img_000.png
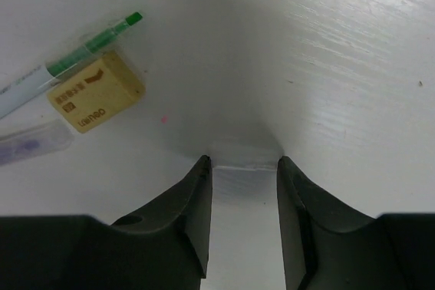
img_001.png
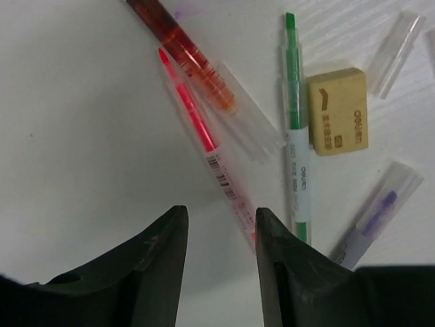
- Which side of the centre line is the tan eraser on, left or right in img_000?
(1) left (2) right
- (1) left
